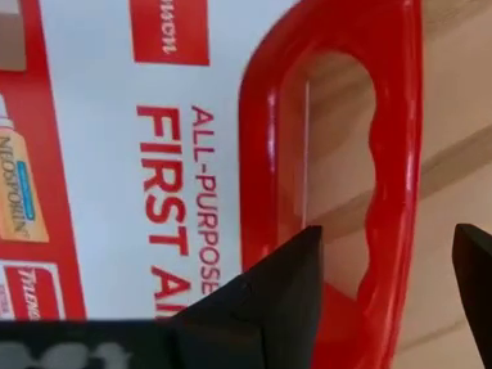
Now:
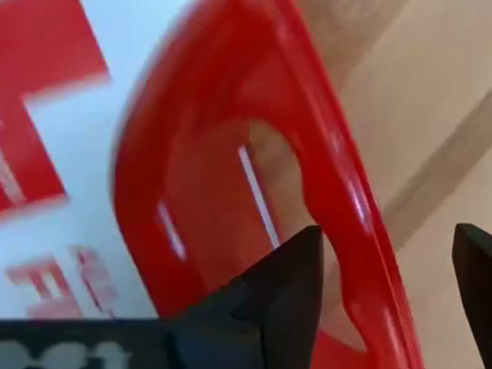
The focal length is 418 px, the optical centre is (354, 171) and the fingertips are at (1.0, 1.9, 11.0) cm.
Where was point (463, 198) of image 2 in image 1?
[474, 185]
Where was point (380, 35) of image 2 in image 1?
[452, 29]
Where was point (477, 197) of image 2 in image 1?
[486, 187]
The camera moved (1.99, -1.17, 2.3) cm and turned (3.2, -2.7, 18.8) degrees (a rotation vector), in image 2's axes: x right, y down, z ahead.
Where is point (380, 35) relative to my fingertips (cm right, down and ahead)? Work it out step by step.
Same point in image 1: (452, 29)
Lens distortion: small
Corrected for the turn = (452, 29) rotated by (-3.2, 2.7, -18.8) degrees = (424, 26)
Shift in x = 424 - 380 = 44 px
Pixels from centre = 424 - 354 = 70 px
Depth = (focal length · move right - pixels from centre · move ahead) / shift = (418 · 1.99 - 70 · 2.3) / 44 = (831.82 - 161) / 44 = 670.82 / 44 = 15.2 cm
Right of the camera = (x - centre x) · depth / focal length = (380 - 354) · 15.2 / 418 = 0.9 cm
Down from the camera = (y - centre y) · depth / focal length = (35 - 171) · 15.2 / 418 = -4.9 cm
Offset = (right, down, depth) - fingertips = (0.9, -4.9, 15.2) - (1.0, 1.9, 11.0) = (-0.1, -6.8, 4.2) cm
Between the fingers? no
